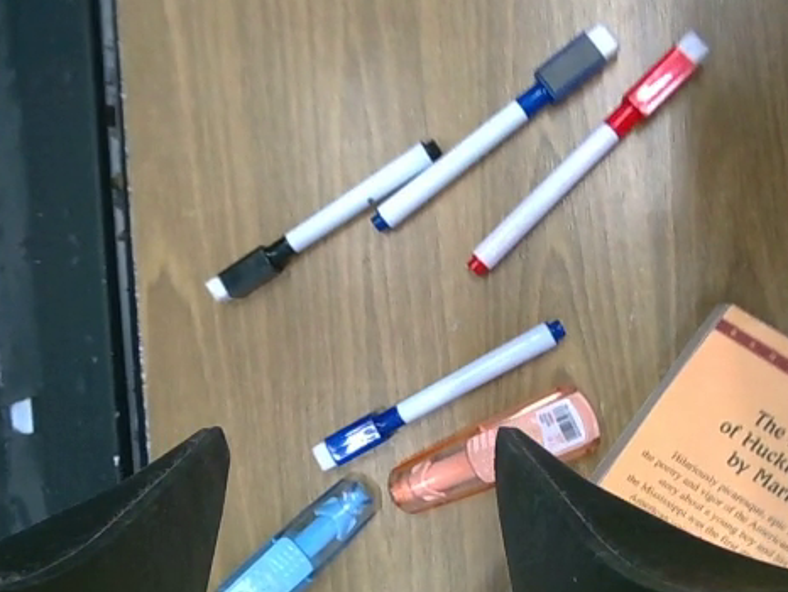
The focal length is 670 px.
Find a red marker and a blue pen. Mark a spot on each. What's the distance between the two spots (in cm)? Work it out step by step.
Red marker: pixel (675, 68), depth ≈ 23.1 cm
Blue pen: pixel (592, 48), depth ≈ 23.9 cm
Difference in the image plane ≈ 2.9 cm
Depth difference = 23.9 - 23.1 = 0.8 cm
Distance = sqrt(difference in the image plane^2 + depth difference^2) = sqrt(2.9^2 + 0.8^2) = 3.0 cm
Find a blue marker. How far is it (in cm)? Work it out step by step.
Location: (266, 584)
Edge pixels: (278, 535), (315, 572)
Span in the image = sqrt((315 - 278)^2 + (572 - 535)^2) = 52 px
Physical span ≈ 2.2 cm
Distance = focal length * physical span / span in the image = 670 * 2.2 / 52 = 28.3 cm
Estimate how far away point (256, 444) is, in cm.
29.2
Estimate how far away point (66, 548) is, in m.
0.083
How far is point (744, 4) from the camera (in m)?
0.236
